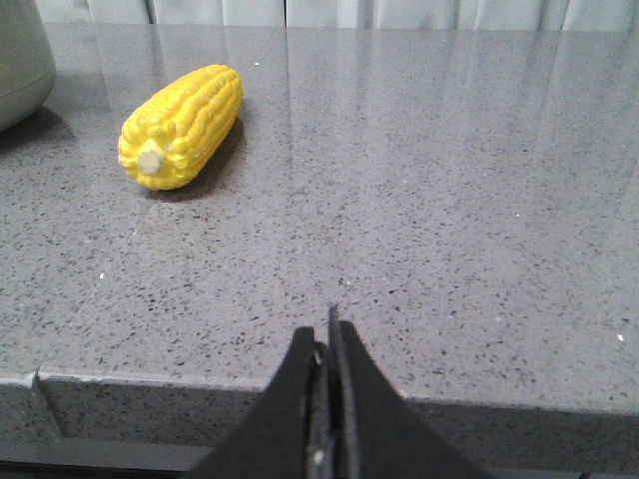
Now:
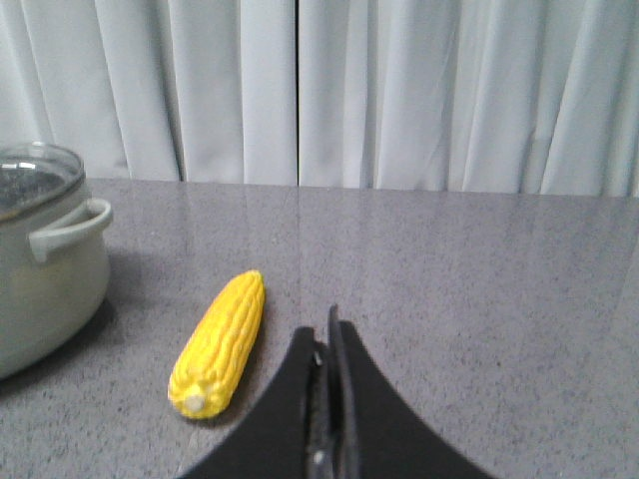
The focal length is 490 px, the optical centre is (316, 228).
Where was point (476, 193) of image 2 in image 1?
[490, 30]
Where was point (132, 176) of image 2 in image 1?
[94, 20]
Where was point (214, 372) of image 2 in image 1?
[173, 124]
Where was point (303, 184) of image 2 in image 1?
[291, 25]
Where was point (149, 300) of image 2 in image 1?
[106, 107]
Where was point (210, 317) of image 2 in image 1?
[171, 85]
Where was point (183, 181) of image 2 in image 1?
[153, 23]
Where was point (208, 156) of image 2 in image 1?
out of view
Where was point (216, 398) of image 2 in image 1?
[178, 158]
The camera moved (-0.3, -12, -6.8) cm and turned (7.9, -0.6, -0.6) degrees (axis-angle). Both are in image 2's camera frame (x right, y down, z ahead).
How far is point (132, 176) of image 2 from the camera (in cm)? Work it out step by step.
Match in image 1: (94, 20)
Lens distortion: small
Corrected for the turn = (94, 20) rotated by (-7.9, 0.6, 0.6) degrees = (112, 94)
Shift in y = 94 - 176 = -82 px
Pixels from centre = 94 - 228 = -134 px
Depth = (focal length * move down - pixels from centre * move ahead) / shift = (490 * (-12) - (-134) * (-6.8)) / (-82) = (-5880 - 911.2) / (-82) = -6791.2 / (-82) = 82.8 cm
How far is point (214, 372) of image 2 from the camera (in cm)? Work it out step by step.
Match in image 1: (173, 124)
Lens distortion: small
Corrected for the turn = (173, 124) rotated by (-7.9, 0.6, 0.6) degrees = (182, 192)
Shift in y = 192 - 372 = -180 px
Pixels from centre = 192 - 228 = -36 px
Depth = (focal length * move down - pixels from centre * move ahead) / shift = (490 * (-12) - (-36) * (-6.8)) / (-180) = (-5880 - 244.8) / (-180) = -6124.8 / (-180) = 34.0 cm
